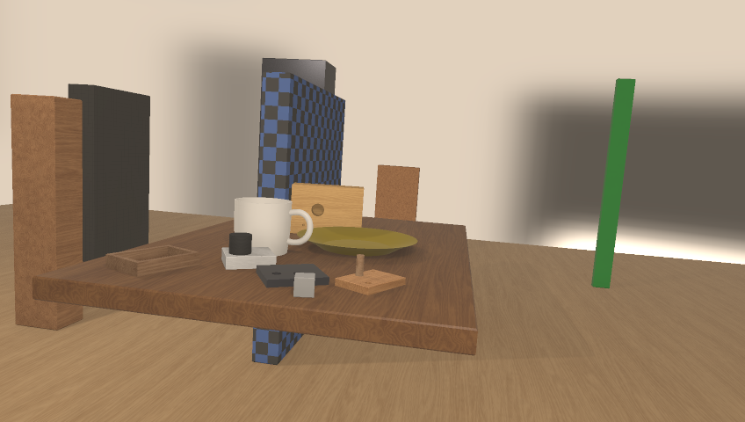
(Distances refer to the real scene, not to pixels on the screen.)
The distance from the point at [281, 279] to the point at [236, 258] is 0.11 m.
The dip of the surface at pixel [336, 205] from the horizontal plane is 90 degrees.
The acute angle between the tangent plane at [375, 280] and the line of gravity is 89 degrees.
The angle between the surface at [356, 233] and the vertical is 67 degrees.
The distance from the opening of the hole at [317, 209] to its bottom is 0.02 m.
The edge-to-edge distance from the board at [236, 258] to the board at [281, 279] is 0.02 m.
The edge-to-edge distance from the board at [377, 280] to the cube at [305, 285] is 0.04 m.
